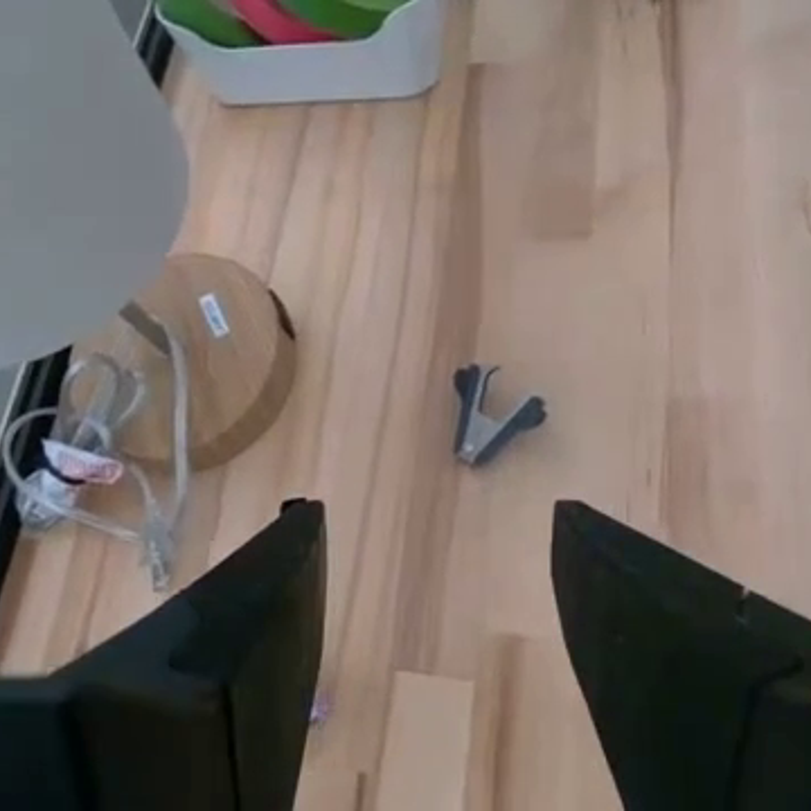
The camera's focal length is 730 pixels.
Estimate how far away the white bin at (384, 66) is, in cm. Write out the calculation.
True size ≈ 18.0 cm
Edges: (188, 55), (441, 50)
Apparent size = √((441 - 188)² + (55 - 50)²) = 253 px
Distance = focal length · true size / apparent size = 730 · 18.0 / 253 = 51.9 cm
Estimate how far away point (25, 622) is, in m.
0.439
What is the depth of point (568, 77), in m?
0.509
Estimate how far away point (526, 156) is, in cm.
49.2
